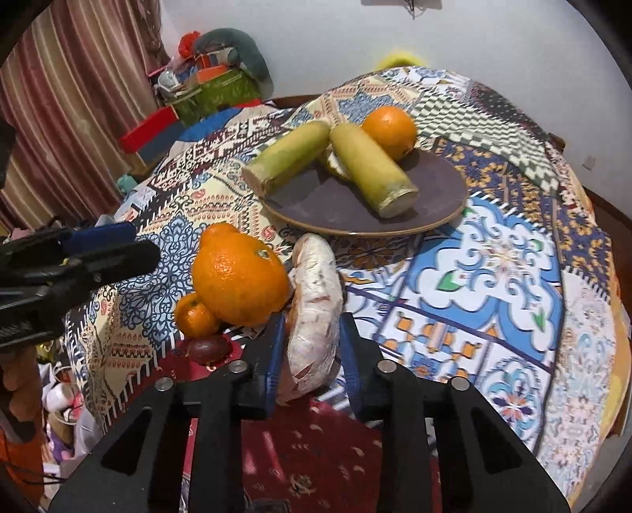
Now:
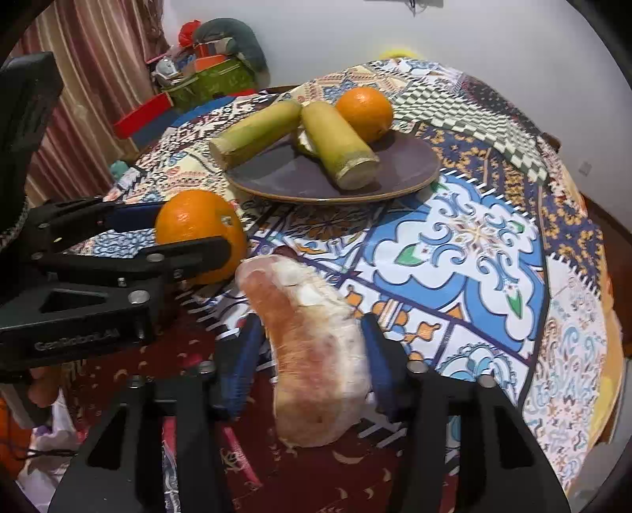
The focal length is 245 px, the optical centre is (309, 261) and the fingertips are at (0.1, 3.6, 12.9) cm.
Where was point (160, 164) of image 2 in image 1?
[183, 187]
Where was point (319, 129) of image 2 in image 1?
[354, 155]
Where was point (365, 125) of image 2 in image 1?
[393, 147]
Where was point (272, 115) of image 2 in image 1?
[304, 139]
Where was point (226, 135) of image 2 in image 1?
[262, 162]
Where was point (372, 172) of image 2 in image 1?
[411, 201]
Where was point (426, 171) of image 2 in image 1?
[457, 197]
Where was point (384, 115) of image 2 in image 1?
[410, 135]
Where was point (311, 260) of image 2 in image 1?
[359, 290]
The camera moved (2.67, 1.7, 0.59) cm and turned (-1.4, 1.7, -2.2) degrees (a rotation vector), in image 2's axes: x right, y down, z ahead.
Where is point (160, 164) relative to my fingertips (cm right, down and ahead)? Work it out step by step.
In image 1: (183, 187)
Lens distortion: too large to triangulate
Depth ≈ 23.5 cm
Right of the camera ≈ -17.6 cm
Down from the camera ≈ -11.5 cm
From the fingertips = (right, down, depth) - fingertips = (-17.6, -11.5, 23.5) - (0.1, 3.6, 12.9) = (-17.7, -15.1, 10.6) cm
Between the fingers? no
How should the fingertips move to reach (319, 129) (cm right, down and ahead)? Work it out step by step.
In image 1: (354, 155)
Lens distortion: too large to triangulate
Depth ≈ 18.1 cm
Right of the camera ≈ 0.9 cm
Down from the camera ≈ -10.9 cm
From the fingertips = (right, down, depth) - fingertips = (0.9, -10.9, 18.1) - (0.1, 3.6, 12.9) = (0.8, -14.5, 5.2) cm
Between the fingers? no
